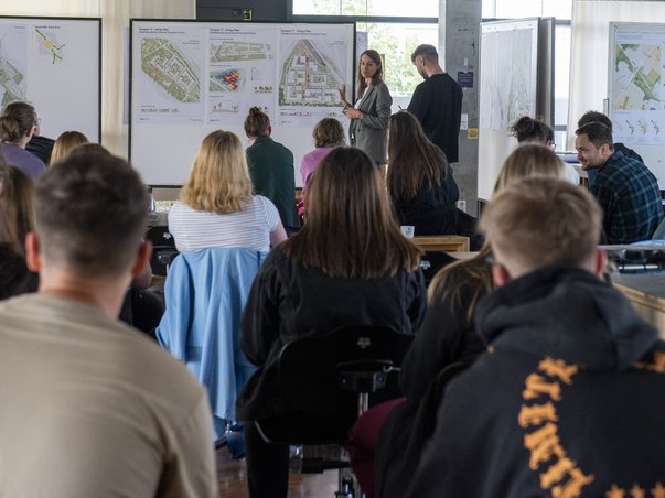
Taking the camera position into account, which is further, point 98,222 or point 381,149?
point 381,149

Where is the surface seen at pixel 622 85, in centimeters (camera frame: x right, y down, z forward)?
(242, -137, 899)

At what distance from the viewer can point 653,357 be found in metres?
1.68

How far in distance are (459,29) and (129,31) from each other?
3.00 meters

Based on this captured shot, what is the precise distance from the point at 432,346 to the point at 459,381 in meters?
0.35

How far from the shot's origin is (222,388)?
4.13 metres

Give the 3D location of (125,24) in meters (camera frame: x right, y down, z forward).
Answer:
(-1.95, -2.11, 10.12)

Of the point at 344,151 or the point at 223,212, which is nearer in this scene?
the point at 344,151

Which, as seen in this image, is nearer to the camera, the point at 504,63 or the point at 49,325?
the point at 49,325

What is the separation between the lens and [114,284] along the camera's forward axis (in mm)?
1397

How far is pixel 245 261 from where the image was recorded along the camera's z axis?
13.8 ft

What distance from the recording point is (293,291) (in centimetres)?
306

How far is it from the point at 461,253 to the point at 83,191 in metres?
3.29

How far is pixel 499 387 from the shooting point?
172 cm

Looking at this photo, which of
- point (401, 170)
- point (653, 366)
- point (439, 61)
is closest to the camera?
point (653, 366)

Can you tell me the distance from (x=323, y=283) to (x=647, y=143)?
6846mm

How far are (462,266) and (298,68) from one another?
6110 millimetres

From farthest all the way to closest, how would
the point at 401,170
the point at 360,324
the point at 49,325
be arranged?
1. the point at 401,170
2. the point at 360,324
3. the point at 49,325

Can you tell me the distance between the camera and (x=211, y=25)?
828cm

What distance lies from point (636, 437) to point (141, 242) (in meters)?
0.80

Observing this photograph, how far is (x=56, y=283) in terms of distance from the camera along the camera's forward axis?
54.4 inches

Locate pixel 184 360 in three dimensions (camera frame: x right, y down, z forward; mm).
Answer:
(-581, 440, 4231)

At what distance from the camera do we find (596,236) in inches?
69.2
